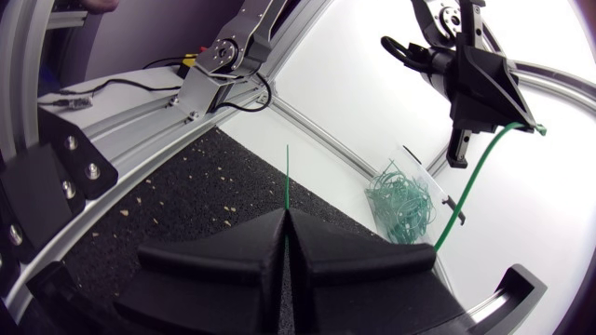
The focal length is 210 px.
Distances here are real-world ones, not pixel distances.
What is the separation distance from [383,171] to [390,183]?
7.0 cm

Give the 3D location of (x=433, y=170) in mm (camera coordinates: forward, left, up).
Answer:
(699, -571, -55)

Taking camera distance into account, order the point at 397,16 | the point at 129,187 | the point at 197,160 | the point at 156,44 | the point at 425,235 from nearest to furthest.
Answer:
the point at 129,187
the point at 197,160
the point at 425,235
the point at 397,16
the point at 156,44

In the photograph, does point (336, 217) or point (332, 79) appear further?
point (332, 79)

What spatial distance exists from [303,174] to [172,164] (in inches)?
10.96

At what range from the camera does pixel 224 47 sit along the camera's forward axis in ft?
0.824

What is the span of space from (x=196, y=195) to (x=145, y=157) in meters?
0.069

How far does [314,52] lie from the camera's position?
623mm

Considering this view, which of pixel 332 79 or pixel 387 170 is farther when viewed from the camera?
pixel 332 79

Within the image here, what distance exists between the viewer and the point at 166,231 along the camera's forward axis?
0.511ft

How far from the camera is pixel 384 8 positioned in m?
0.523

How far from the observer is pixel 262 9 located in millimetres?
238

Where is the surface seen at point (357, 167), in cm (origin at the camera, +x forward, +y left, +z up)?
(73.2, -24.3, -3.6)

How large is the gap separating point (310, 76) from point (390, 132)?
0.346 m

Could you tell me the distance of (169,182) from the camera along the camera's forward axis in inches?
7.84

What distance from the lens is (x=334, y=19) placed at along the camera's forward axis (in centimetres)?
56.6

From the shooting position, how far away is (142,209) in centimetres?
15.3
